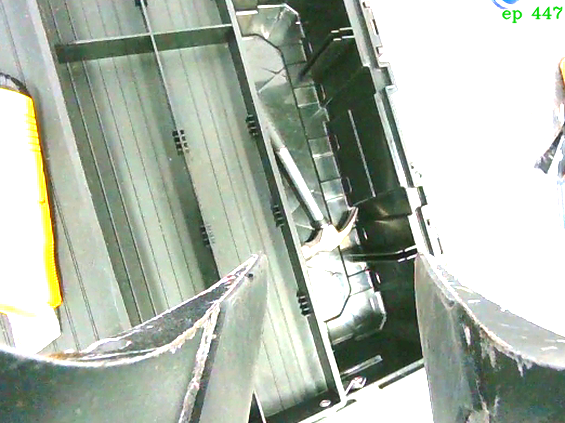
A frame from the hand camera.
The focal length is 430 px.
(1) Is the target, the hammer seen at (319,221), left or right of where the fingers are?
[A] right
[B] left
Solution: [B] left
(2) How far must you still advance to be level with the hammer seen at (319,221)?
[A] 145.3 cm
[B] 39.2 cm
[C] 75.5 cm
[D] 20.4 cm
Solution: [D] 20.4 cm
